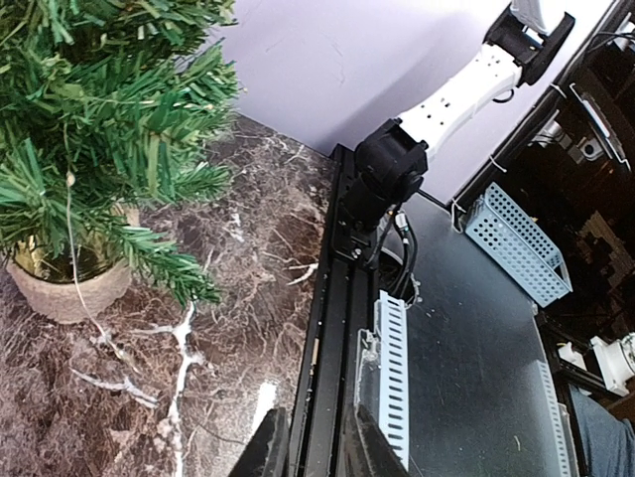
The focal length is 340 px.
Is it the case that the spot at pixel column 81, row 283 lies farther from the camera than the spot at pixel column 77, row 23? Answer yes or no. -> yes
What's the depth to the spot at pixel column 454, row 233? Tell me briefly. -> Close to 64.7 centimetres.
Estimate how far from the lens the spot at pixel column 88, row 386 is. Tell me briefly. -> About 19.8 centimetres from the camera.
